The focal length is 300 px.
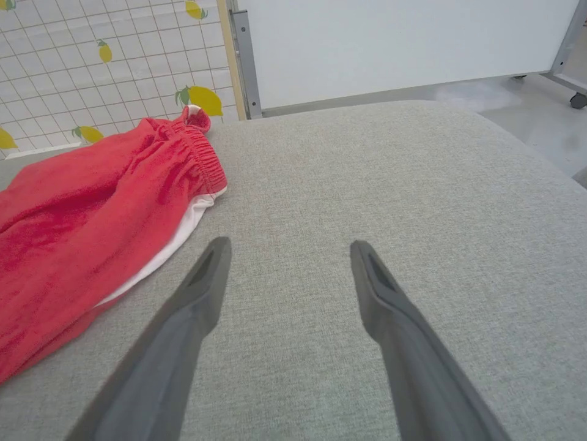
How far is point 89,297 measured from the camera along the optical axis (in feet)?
0.572

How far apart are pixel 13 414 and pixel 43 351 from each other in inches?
1.28

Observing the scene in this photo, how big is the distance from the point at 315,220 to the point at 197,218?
0.092 metres

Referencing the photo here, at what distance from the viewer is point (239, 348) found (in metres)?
0.166

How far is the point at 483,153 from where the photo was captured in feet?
0.983

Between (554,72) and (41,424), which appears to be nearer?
(41,424)

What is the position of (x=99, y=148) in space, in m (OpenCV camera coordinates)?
(-0.184, -0.068, 0.276)

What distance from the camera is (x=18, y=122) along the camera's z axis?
763 mm

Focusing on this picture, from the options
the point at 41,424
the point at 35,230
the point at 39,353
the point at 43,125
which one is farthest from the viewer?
the point at 43,125

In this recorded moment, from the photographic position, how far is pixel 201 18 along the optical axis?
692 millimetres

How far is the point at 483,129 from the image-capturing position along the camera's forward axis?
336mm

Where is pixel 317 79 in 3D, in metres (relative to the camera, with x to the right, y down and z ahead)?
(0.084, -0.479, 1.032)

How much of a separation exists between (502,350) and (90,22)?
36.10 inches

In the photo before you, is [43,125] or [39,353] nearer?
[39,353]

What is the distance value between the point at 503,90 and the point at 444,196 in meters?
1.298

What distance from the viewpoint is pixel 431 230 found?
0.736 ft

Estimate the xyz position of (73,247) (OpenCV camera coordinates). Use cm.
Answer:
(-13.5, 1.7, 17.8)

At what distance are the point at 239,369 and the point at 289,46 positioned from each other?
1004mm

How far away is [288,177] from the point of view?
0.274 meters

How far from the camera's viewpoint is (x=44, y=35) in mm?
647

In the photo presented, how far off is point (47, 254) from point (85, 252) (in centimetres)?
5.1

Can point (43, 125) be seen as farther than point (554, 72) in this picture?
No

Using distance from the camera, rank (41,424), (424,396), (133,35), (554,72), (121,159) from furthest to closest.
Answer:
1. (554,72)
2. (133,35)
3. (121,159)
4. (41,424)
5. (424,396)
